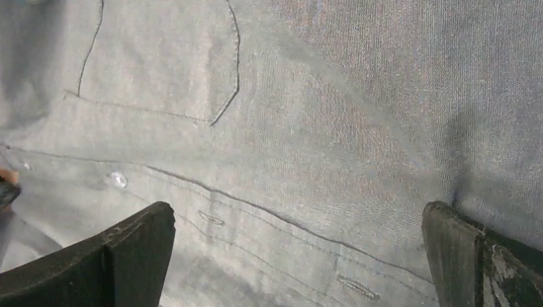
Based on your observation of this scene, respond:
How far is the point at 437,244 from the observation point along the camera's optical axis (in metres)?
0.130

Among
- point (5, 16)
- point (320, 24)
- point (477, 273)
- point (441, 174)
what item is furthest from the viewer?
point (5, 16)

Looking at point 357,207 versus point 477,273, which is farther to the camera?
point 357,207

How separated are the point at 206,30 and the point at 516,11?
13.7cm

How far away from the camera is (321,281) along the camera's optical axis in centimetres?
18.3

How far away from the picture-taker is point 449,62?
5.36 inches

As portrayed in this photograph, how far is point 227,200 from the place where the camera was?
21.7 cm

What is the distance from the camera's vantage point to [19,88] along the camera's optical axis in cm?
31.7

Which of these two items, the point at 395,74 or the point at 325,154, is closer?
the point at 395,74

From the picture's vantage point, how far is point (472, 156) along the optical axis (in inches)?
5.33

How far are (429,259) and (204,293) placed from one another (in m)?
0.136

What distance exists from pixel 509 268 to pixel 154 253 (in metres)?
0.096

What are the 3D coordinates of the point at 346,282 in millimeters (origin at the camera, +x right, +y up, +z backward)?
(31, -54, -175)

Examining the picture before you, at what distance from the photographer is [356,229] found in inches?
6.71

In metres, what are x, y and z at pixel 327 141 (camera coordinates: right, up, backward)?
(0.023, 0.005, -0.173)

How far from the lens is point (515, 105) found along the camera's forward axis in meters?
0.126

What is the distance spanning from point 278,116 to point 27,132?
0.229 m
